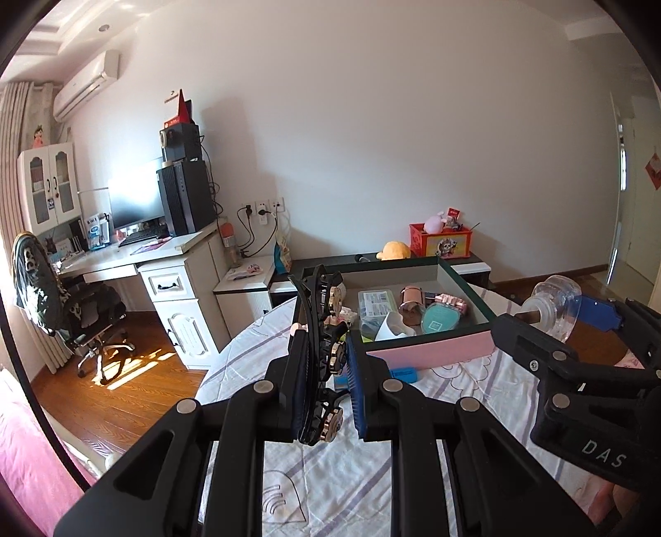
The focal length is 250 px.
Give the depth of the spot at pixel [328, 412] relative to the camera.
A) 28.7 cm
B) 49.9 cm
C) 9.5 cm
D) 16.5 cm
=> C)
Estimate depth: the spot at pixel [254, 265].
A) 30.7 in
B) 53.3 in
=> B)
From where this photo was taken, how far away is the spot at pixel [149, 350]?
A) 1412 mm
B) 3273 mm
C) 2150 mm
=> A)
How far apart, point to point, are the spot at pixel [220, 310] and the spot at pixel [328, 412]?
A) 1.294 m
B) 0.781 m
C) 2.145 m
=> A)
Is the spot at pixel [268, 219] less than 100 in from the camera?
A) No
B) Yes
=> B)
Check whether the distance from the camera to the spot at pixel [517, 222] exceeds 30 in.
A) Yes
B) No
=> A)
